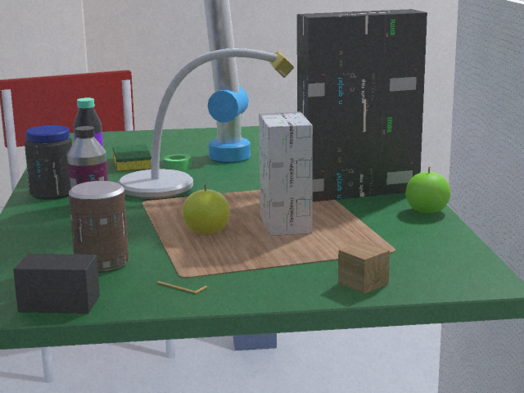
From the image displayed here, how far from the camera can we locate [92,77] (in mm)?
2815

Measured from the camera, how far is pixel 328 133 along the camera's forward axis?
1430mm

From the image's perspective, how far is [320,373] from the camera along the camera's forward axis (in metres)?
2.65

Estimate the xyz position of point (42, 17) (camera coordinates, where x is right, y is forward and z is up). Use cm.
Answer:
(-99.9, 399.4, 81.6)

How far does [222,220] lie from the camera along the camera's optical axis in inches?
50.84

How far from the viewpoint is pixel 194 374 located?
104.59 inches

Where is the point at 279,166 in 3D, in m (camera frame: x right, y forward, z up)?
(0.026, 1.274, 0.043)

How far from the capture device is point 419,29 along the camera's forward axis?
1.42 meters

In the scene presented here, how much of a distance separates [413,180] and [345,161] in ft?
0.42

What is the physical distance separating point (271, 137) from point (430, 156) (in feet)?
9.10

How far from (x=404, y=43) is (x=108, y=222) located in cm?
57.9

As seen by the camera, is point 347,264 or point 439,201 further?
point 439,201

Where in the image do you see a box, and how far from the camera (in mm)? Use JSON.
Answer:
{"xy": [56, 283], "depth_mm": 1049}

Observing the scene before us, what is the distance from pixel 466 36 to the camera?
1.94 metres

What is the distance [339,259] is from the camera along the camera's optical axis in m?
1.12

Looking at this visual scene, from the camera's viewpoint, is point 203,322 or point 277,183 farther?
point 277,183

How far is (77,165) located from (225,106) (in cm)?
37.5

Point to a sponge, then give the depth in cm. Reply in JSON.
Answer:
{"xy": [132, 157], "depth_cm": 166.2}
